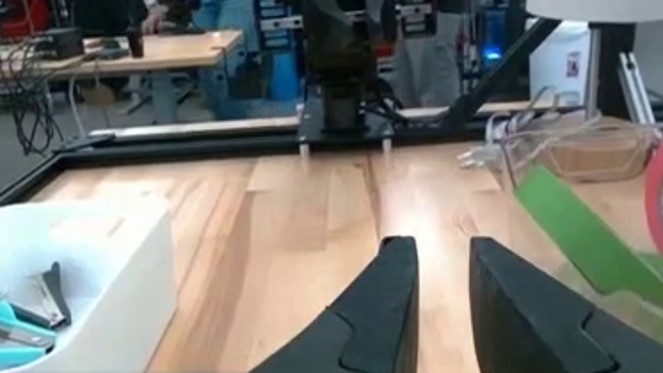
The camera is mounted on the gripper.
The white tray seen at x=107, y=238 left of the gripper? Yep.
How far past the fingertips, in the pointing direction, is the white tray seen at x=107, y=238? 29.3 cm.
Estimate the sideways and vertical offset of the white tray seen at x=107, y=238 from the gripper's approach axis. Left by 22.9 cm / down by 14.5 cm.
